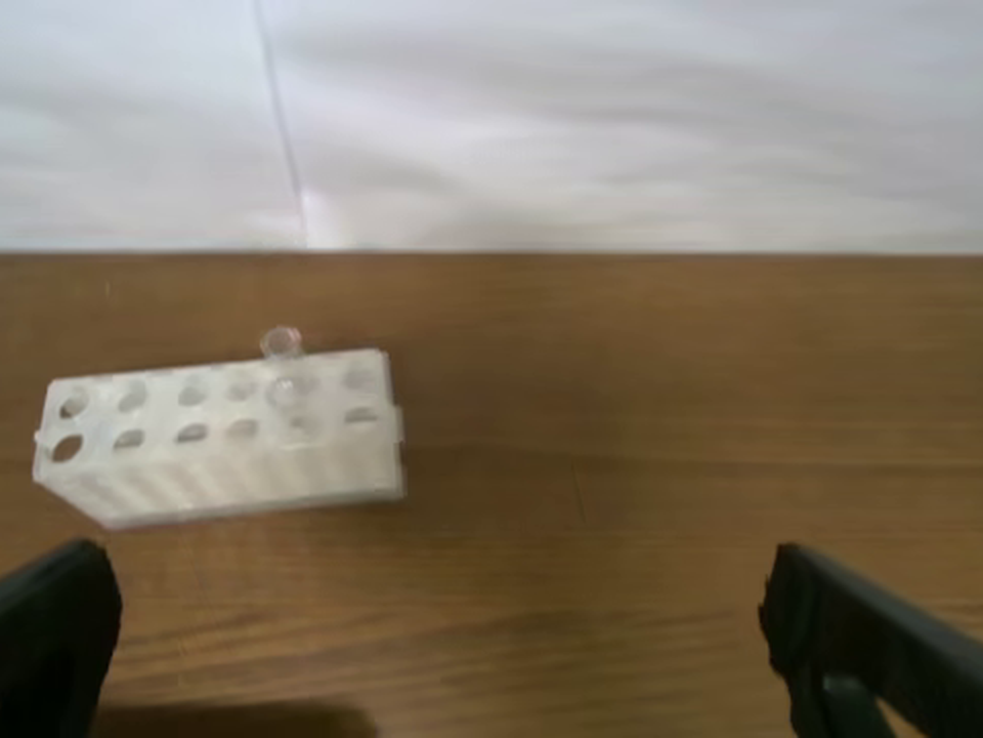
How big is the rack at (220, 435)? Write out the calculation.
True size: about 18.4 cm
Edge pixels: (32, 448), (399, 410)
Size in pixels = sqrt((399 - 32)^2 + (448 - 410)^2) = 369 px
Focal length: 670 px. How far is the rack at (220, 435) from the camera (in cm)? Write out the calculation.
Distance from the camera = focal length * true size / size in pixels = 670 * 18.4 / 369 = 33.4 cm
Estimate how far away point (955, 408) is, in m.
0.449
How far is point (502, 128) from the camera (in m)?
0.419
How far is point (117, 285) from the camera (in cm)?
49.2
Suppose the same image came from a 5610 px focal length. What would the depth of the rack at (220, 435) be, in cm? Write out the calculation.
Distance from the camera = focal length * true size / size in pixels = 5610 * 18.4 / 369 = 279.7 cm
